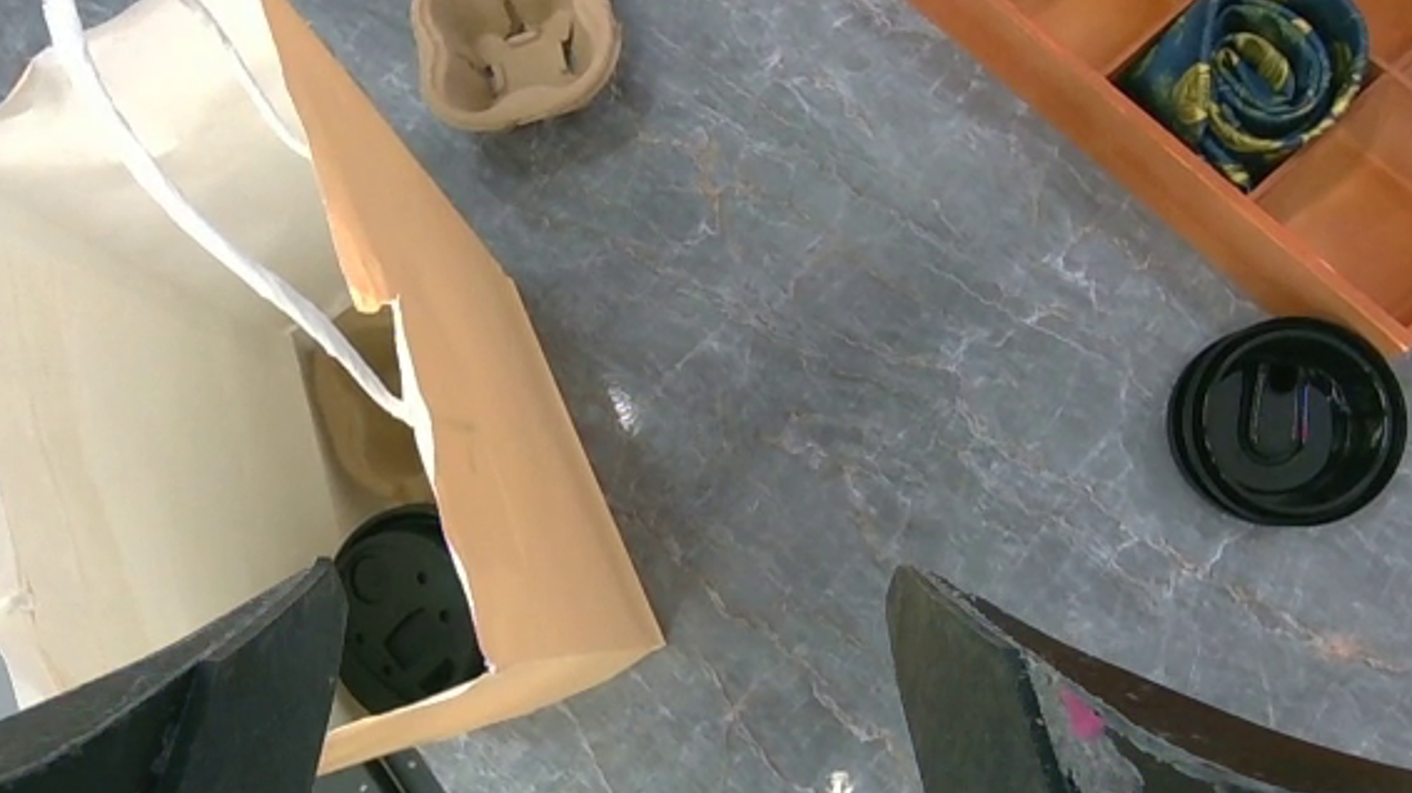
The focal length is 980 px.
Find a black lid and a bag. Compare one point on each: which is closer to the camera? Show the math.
Black lid: at (1288, 412), depth ~ 42.8 cm
Bag: at (158, 480), depth ~ 33.2 cm
Comparison: 33.2 < 42.8
Answer: bag
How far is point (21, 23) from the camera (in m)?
0.621
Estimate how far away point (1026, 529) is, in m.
0.459
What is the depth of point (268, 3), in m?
0.265
